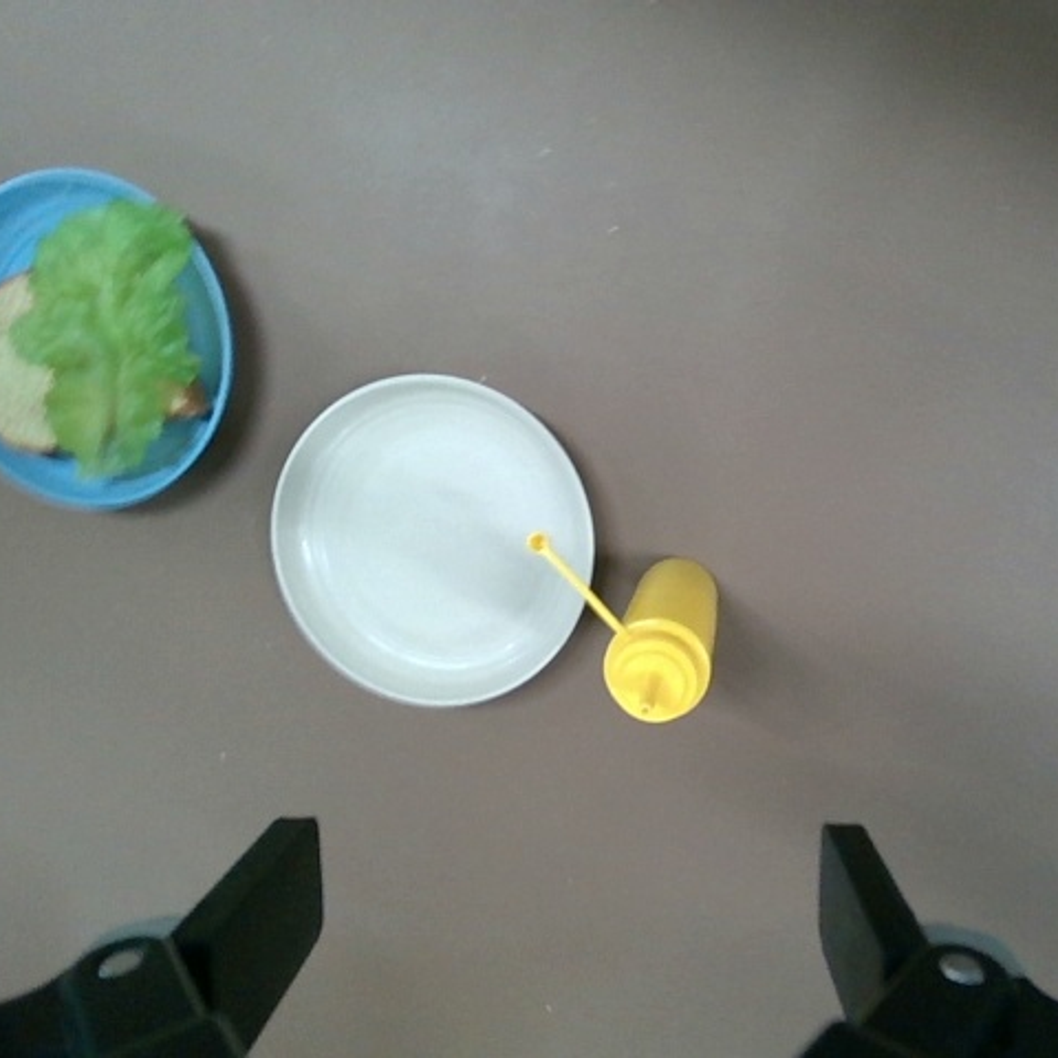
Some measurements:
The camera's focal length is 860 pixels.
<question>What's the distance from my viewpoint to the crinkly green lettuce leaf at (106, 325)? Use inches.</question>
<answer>19.3</answer>
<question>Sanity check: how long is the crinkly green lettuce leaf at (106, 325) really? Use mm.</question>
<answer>154</answer>
